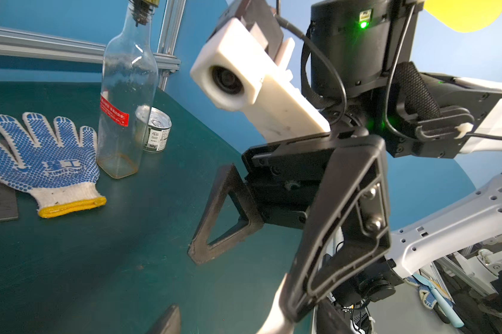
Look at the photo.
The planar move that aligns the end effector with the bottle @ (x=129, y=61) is 149 millimetres left and 111 millimetres up.
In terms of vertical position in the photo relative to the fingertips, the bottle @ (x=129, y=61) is further up.
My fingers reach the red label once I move 185 millimetres left, 51 millimetres up and 234 millimetres forward.
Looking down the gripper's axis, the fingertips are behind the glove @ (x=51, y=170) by 211 millimetres.
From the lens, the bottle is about 248 millimetres away.
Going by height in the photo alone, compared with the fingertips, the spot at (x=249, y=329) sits lower.
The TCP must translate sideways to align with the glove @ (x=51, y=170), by 288 millimetres left.
